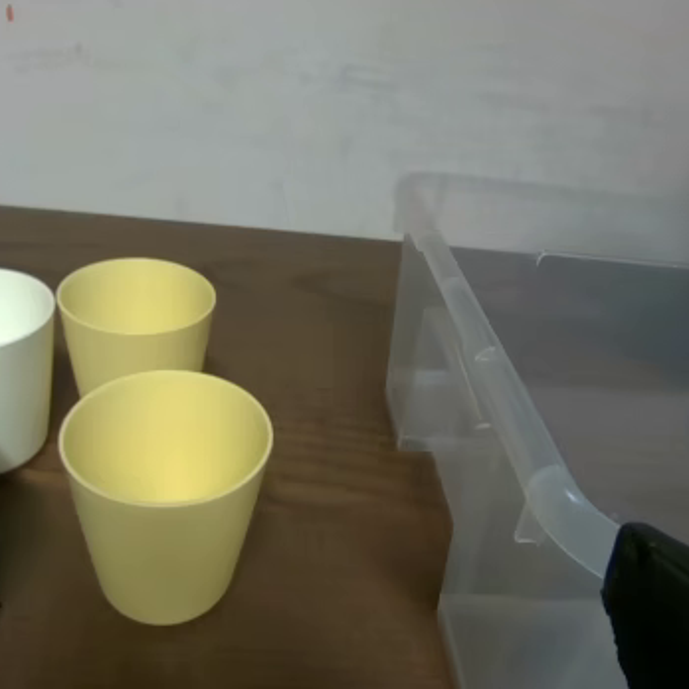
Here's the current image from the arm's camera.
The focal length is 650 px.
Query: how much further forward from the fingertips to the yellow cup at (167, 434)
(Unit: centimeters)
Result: 15.5 centimeters
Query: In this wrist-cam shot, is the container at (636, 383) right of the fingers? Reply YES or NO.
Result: YES
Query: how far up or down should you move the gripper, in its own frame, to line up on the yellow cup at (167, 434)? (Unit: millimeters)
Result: Down: 86 millimeters
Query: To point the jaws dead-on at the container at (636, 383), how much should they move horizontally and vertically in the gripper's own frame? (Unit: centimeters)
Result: Right: 23.8 centimeters, then down: 15.0 centimeters
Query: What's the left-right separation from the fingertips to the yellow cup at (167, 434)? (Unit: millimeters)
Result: Left: 51 millimeters
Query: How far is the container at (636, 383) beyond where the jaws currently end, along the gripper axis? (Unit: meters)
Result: 0.307 meters
